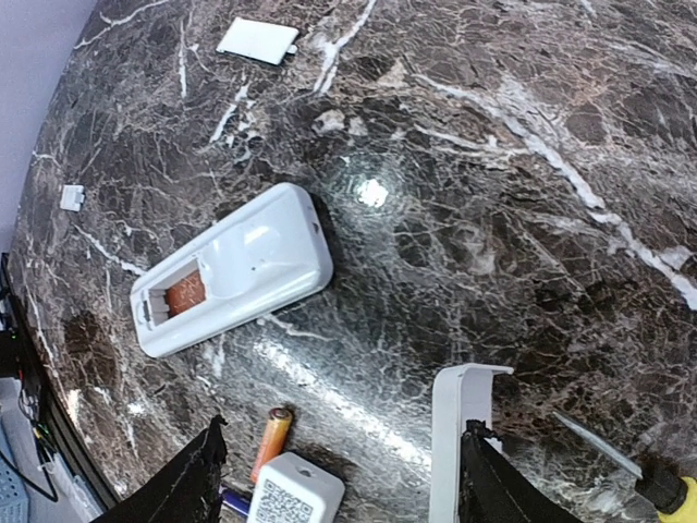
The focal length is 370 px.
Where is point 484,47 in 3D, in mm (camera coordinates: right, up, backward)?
(62, 91, -133)

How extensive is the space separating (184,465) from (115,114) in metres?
0.307

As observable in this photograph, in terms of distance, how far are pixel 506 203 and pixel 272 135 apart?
117 millimetres

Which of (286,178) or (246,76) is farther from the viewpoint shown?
(246,76)

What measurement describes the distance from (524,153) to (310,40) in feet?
0.408

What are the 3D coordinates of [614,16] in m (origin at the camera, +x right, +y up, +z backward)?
(0.118, 0.105, -0.105)

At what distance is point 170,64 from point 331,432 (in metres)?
0.268

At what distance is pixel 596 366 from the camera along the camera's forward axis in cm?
10.8

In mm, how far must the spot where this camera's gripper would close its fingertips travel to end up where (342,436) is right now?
63

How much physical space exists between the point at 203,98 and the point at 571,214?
21.2cm

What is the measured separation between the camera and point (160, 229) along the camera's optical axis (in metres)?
0.218

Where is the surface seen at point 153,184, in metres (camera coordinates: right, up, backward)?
(-0.125, 0.052, -0.227)

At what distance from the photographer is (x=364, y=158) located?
0.156 meters

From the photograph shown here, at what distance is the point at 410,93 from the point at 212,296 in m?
0.125

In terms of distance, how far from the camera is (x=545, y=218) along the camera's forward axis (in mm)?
121

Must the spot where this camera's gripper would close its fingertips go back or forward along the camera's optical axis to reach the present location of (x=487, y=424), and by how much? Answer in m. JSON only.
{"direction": "forward", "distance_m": 0.019}

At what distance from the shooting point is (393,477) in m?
0.139

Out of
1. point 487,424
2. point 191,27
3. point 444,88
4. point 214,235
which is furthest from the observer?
point 191,27

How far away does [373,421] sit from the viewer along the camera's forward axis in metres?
0.146

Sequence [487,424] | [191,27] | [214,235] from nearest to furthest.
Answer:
[487,424], [214,235], [191,27]

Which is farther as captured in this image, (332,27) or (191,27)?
(191,27)

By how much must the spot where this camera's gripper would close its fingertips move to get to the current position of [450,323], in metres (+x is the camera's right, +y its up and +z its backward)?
(0.042, 0.029, -0.041)

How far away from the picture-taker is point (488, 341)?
0.127 metres

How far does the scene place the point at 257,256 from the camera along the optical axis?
0.494ft

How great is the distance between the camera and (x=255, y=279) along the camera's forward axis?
0.498ft

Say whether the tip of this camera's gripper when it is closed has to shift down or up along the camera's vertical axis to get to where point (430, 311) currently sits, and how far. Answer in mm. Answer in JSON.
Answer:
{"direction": "up", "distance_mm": 33}

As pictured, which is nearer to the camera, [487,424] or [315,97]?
[487,424]
